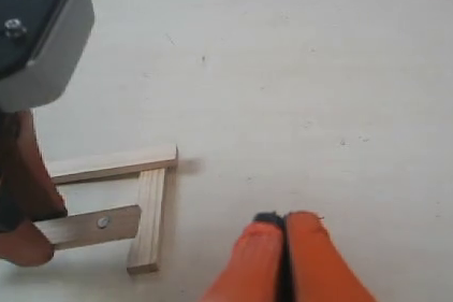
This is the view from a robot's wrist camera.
In the photo, the wooden stick at (73,231) is found to the left of the gripper.
Looking down the gripper's axis, the fingertips are behind the wooden stick at (73,231) by 157 mm.
